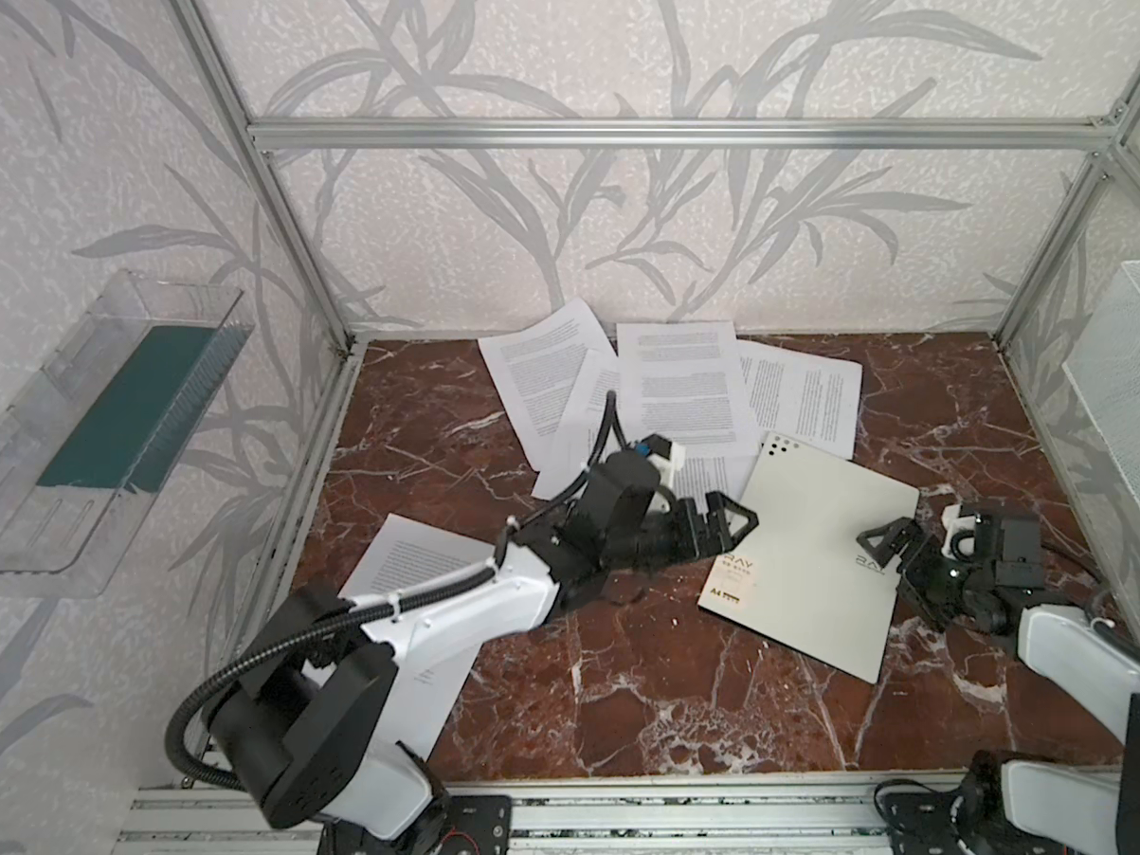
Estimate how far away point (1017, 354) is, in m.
1.268
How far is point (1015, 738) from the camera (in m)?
0.824
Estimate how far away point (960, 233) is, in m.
1.127
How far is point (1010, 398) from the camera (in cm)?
116.4
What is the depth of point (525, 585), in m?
0.580
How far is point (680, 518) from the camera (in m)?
0.742
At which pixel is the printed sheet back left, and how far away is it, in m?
(540, 358), 1.215 m
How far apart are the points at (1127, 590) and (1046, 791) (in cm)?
52.7
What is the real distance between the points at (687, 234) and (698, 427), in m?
0.312
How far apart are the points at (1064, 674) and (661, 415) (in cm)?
66.6
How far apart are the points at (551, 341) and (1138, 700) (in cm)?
96.5
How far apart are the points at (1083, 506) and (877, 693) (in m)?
0.494
